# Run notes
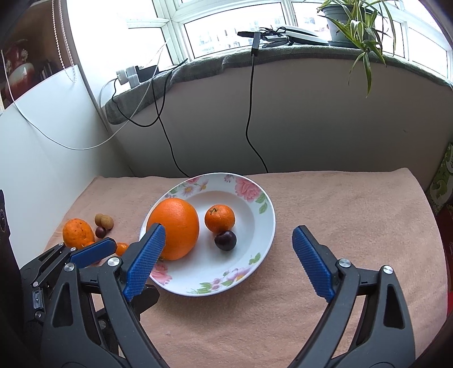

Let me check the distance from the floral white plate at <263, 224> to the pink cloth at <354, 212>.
12.8 cm
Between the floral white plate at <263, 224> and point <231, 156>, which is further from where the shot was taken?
Point <231, 156>
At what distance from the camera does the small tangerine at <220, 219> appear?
19.9 cm
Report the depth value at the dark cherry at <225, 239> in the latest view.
18.7 cm
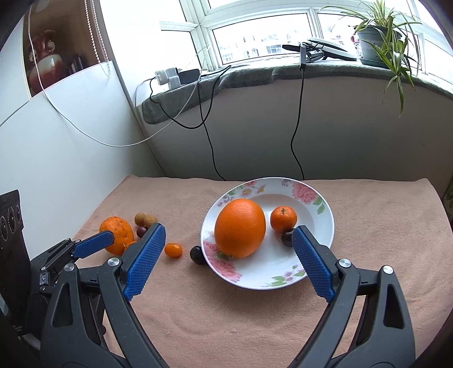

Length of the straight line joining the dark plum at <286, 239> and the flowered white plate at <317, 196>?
7.8 cm
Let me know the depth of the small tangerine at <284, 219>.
21.0 cm
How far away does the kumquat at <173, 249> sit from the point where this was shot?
23.7 cm
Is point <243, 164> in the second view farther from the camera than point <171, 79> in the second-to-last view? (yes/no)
Yes
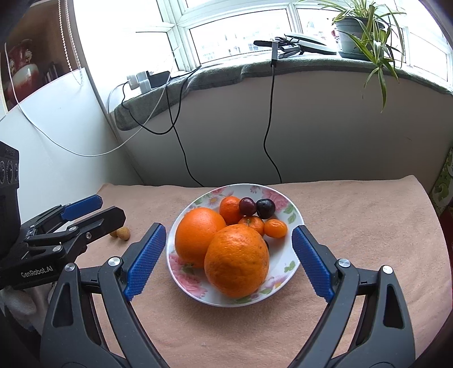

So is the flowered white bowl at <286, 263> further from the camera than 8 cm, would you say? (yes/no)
Yes
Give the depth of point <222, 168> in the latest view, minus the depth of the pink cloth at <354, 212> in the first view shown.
29.1 cm
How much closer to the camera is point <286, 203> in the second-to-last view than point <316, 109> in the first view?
5.9 cm
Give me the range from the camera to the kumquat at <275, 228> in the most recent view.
19.4 cm
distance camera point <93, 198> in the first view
37.2 cm
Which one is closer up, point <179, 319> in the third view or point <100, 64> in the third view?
Point <179, 319> in the third view
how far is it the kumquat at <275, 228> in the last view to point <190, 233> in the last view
9.7 cm
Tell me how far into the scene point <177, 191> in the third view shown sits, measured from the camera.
34.6 cm
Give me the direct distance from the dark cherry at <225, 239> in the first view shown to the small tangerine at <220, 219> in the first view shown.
2.6 cm
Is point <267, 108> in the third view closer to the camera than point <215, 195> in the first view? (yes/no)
No
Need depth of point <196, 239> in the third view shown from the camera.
17.5 cm
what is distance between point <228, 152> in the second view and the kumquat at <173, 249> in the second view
31.3 cm
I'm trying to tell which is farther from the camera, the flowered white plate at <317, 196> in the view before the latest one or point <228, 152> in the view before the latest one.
Point <228, 152> in the view before the latest one
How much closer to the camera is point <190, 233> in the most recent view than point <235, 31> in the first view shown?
61.7 cm
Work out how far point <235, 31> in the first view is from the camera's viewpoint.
79.8 cm
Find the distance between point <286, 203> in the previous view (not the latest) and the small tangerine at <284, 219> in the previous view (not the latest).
4.9 cm
